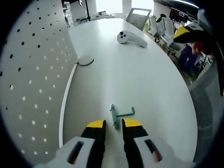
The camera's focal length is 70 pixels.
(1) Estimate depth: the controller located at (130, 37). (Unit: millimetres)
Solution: 246 mm
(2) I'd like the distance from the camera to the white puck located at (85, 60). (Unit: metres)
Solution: 0.218 m
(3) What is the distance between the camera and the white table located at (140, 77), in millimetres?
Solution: 175 mm
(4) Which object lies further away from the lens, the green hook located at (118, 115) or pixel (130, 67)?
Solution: Pixel (130, 67)
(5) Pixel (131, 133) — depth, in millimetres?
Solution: 65 mm
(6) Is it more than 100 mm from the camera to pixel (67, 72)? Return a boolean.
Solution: True
